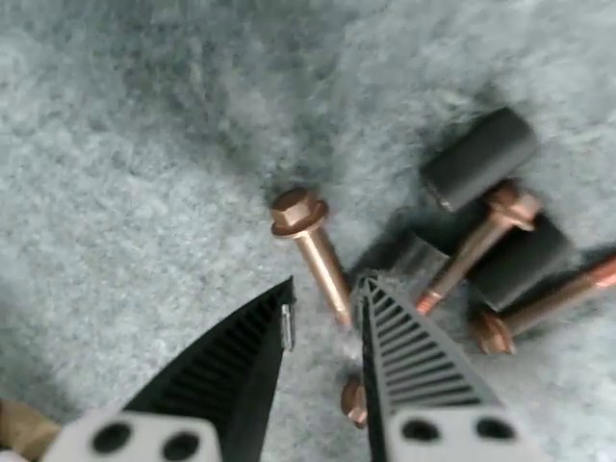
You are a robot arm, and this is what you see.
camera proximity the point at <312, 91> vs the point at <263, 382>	point at <263, 382>
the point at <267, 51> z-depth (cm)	13
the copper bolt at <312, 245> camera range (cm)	14
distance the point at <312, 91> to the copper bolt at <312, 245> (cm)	5
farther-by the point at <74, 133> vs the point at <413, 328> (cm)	4
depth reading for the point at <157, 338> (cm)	16
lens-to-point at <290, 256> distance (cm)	15
